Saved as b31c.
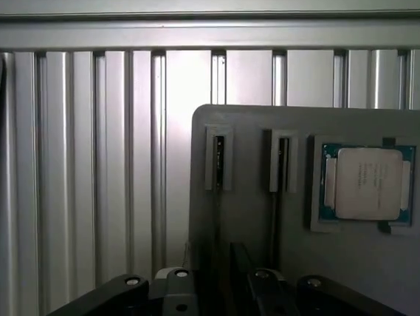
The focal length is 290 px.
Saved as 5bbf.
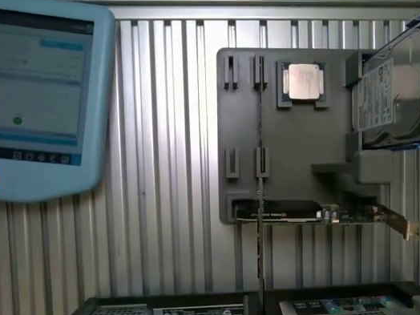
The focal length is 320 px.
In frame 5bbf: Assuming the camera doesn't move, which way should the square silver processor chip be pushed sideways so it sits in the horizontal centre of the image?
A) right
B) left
B)

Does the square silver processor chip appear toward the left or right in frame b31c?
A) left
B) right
B)

